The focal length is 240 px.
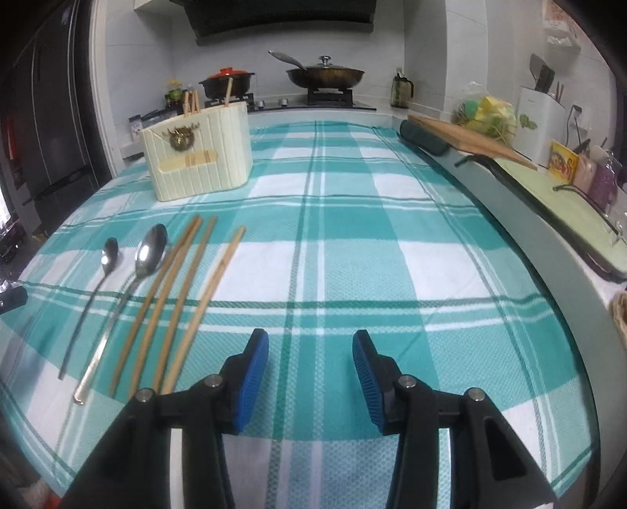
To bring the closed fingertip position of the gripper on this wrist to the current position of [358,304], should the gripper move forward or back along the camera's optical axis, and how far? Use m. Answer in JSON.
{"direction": "forward", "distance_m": 0.043}

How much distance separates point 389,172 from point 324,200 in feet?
0.486

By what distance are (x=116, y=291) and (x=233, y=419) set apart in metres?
0.208

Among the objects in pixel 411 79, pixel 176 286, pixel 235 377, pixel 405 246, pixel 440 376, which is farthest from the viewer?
pixel 411 79

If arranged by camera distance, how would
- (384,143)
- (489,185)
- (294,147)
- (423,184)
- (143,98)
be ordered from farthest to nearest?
(143,98) > (384,143) > (294,147) > (423,184) > (489,185)

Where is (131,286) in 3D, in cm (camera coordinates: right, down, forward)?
(-17.3, 1.5, 18.7)

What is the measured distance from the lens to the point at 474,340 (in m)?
0.139

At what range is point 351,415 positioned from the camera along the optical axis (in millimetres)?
114

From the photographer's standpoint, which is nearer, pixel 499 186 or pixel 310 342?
pixel 310 342

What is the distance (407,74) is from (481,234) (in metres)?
1.141

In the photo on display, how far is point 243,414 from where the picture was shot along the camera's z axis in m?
0.070

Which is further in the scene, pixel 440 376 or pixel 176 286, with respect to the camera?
pixel 176 286

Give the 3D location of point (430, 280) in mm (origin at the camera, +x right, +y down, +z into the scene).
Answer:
(102, 8, 185)

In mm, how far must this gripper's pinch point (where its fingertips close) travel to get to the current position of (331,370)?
27

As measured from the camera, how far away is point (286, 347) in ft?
0.488

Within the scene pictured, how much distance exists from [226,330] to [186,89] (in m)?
1.411

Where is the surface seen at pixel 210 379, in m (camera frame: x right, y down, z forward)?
(-0.035, 0.039, 0.075)

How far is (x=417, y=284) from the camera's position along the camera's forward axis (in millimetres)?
183

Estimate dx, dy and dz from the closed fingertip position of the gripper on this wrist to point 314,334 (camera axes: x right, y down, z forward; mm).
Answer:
(2, 6, 26)

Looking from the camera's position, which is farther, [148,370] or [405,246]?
[405,246]

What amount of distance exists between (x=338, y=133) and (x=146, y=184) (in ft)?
1.611

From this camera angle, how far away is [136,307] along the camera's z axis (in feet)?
0.562

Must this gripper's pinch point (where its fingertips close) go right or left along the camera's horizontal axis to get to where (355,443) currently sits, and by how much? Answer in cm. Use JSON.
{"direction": "right", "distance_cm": 2.3}

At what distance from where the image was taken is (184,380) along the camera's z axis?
128 mm

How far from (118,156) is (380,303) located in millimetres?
1044

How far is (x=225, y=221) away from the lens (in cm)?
26.2

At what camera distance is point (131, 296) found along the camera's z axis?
0.592 ft
